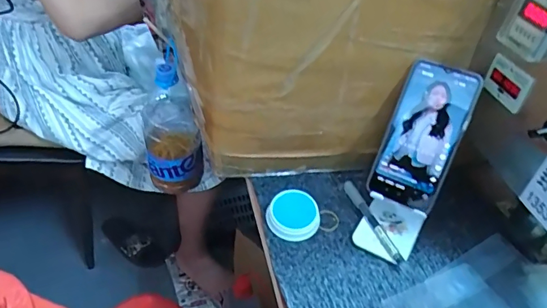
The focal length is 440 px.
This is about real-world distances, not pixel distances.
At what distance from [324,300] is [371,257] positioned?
84 millimetres

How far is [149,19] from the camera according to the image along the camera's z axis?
634mm

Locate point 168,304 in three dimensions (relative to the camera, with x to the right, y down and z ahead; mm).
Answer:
(-249, 357, 1043)

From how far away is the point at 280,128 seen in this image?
53.4 centimetres

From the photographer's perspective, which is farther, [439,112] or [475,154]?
[475,154]

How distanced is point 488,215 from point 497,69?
8.27 inches

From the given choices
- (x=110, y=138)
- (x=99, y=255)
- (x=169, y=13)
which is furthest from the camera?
(x=99, y=255)

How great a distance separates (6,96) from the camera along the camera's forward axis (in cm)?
92.5

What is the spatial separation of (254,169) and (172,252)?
28.67 inches

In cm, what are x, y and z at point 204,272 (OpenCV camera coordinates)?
(-18.6, 32.1, 119.3)

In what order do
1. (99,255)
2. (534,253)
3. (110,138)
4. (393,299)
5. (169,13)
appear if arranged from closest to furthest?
(393,299)
(534,253)
(169,13)
(110,138)
(99,255)

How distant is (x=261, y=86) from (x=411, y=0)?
0.182m

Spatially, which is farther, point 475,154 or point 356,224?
point 475,154

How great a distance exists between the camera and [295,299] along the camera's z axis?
0.457 metres

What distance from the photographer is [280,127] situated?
1.749ft

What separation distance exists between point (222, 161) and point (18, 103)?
61.6cm

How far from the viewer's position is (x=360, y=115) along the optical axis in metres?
0.535

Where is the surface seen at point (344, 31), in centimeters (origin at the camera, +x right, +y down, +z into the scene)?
(7.5, -12.9, 46.5)

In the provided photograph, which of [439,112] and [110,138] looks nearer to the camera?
[439,112]

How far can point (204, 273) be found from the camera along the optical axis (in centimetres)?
119.3

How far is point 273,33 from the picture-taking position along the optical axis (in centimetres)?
47.0

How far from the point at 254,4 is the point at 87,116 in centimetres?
59.8

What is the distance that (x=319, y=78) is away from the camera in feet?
1.624
